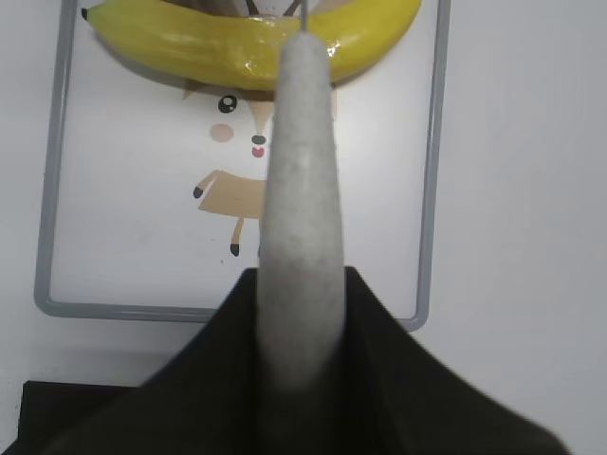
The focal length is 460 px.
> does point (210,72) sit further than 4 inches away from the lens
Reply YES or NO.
YES
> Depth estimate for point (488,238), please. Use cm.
I'd estimate 28.6 centimeters.
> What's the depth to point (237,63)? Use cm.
Looks like 23.9 centimeters.
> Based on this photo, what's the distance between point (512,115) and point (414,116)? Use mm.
I get 63 millimeters.
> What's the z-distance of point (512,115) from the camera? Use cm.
I'd say 28.8 centimeters.
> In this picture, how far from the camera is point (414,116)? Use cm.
It's 27.7 centimeters away.
